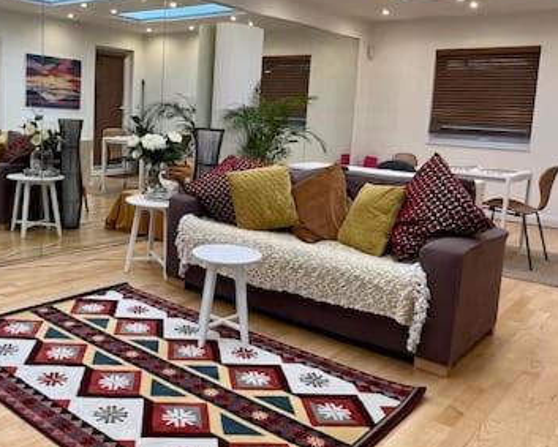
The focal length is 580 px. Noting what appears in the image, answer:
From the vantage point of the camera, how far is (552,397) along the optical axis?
314cm

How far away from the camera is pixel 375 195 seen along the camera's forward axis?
3.52 metres

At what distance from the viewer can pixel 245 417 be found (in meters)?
2.49

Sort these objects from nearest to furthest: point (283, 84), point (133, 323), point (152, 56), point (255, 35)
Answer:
point (133, 323), point (152, 56), point (255, 35), point (283, 84)

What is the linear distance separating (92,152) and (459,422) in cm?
371

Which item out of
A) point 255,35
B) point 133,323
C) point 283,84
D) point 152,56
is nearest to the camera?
point 133,323

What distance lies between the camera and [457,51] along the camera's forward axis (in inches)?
334

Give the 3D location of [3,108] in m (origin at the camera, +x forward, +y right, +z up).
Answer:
(4.27, -2.23, 0.94)

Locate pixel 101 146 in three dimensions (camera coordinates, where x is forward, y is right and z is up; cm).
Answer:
(518, -169, 74)

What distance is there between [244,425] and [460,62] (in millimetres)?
7236

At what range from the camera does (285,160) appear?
766 cm

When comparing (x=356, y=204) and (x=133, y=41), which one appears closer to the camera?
(x=356, y=204)

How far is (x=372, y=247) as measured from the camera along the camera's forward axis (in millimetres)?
3430

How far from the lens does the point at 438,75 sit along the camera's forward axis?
28.4 ft

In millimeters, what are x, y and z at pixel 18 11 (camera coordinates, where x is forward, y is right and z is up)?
(4224, -2101, 1712)

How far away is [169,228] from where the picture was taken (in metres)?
4.04

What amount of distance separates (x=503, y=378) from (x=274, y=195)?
1.54 m

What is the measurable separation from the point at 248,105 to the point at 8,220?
3399 mm

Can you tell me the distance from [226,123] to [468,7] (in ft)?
11.3

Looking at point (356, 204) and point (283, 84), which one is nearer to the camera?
point (356, 204)

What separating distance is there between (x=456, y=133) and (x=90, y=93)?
18.0 ft

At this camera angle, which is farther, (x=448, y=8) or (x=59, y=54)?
(x=448, y=8)

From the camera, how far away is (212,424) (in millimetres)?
2399
